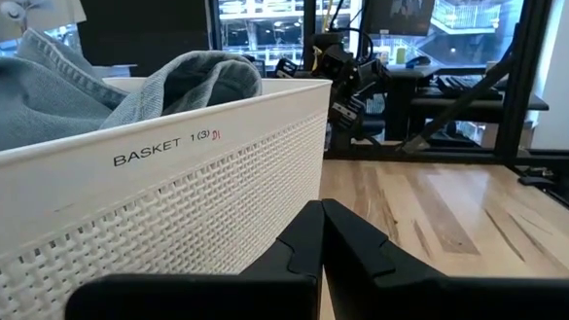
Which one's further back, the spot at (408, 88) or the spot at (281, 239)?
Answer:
the spot at (408, 88)
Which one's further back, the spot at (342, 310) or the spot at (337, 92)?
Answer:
the spot at (337, 92)
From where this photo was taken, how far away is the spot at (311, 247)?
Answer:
7.1 centimetres
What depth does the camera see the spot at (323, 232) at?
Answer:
8.3 centimetres
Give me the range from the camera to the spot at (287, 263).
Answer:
6.3 centimetres
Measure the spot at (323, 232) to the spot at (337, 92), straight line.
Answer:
54.0 centimetres
